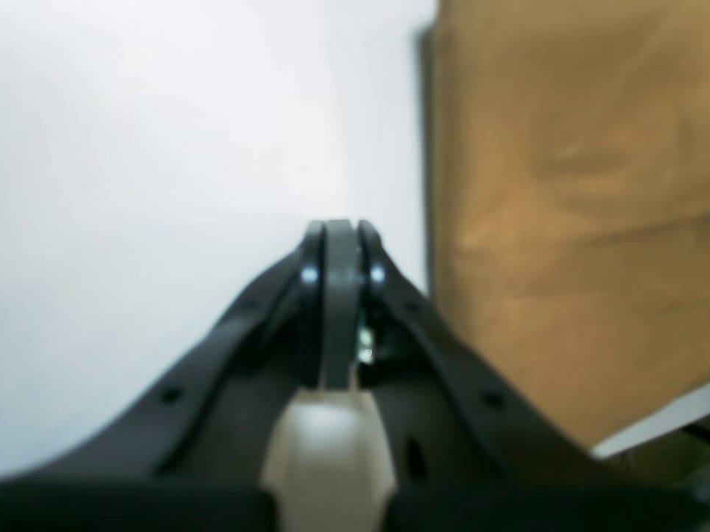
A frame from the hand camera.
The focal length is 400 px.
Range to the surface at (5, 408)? Approximately 9.9 centimetres.
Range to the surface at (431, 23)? Approximately 12.2 centimetres.
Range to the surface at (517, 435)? Approximately 5.8 centimetres.
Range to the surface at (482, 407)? Approximately 6.3 centimetres.
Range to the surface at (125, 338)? Approximately 10.7 centimetres.
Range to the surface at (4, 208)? Approximately 9.2 centimetres.
